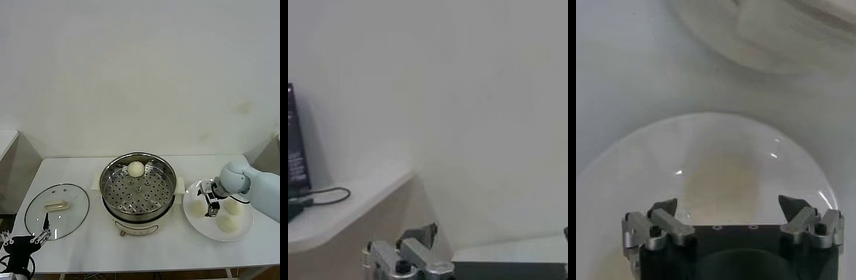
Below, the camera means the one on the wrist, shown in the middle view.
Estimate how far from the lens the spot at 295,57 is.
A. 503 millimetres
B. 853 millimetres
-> B.
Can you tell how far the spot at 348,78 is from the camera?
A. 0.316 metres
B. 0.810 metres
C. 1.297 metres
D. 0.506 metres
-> B.
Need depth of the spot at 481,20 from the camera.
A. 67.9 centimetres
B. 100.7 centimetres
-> A.
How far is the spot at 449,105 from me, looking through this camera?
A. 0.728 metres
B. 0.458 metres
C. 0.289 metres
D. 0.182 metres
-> A.
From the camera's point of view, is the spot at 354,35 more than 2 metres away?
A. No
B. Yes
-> A.
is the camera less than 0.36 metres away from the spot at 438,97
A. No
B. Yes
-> A.
